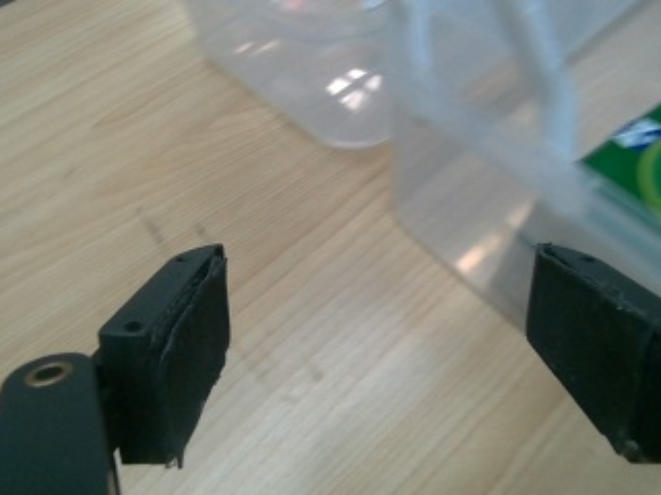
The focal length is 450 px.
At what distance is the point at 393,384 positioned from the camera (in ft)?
0.650

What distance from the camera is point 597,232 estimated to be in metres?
0.134

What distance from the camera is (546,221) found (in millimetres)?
151

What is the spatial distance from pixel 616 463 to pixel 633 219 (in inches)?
4.11

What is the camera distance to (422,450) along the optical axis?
0.605 ft

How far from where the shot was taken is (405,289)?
0.722 feet

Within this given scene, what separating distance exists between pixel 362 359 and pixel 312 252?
0.201 ft

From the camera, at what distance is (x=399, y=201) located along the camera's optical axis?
22.3 centimetres

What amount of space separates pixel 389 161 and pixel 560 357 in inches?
7.24

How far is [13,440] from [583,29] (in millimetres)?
370

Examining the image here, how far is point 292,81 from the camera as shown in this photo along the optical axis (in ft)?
0.862

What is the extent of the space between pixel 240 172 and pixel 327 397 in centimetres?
13.8

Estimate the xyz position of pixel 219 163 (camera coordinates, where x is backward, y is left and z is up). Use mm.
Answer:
(-267, 66, 50)

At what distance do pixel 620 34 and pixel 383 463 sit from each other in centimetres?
31.3

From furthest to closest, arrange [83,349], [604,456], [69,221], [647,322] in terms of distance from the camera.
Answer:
[69,221]
[83,349]
[604,456]
[647,322]

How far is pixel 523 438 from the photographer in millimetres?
184

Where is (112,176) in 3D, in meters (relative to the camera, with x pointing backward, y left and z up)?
(-0.267, 0.130, 0.043)

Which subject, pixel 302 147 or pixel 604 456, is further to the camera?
pixel 302 147

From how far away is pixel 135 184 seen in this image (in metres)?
0.263

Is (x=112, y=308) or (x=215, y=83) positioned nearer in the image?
(x=112, y=308)

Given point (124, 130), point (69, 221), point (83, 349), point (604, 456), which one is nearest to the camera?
point (604, 456)

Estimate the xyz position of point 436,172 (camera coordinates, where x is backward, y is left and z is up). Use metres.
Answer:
(-0.182, -0.043, 0.031)
